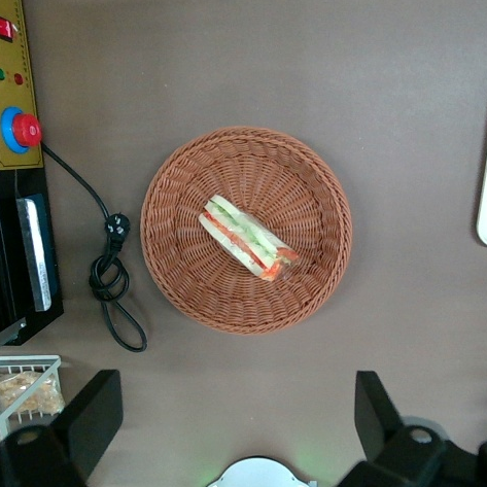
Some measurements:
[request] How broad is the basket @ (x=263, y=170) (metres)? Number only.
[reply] 0.288
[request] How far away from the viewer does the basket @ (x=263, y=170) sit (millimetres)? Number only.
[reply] 569
